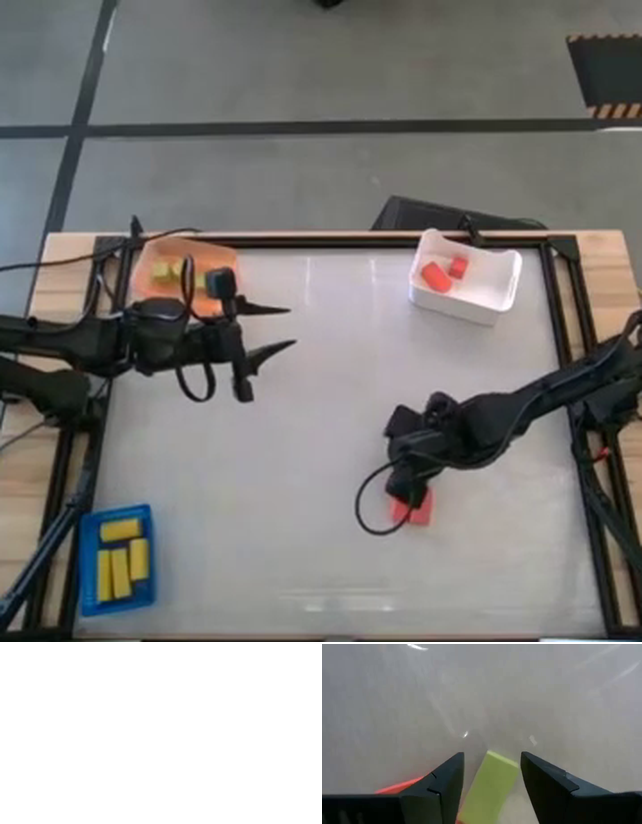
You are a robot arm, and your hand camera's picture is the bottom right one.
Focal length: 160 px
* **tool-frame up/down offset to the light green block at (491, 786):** Down 3.6 cm
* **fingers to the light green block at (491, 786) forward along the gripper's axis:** 1.7 cm
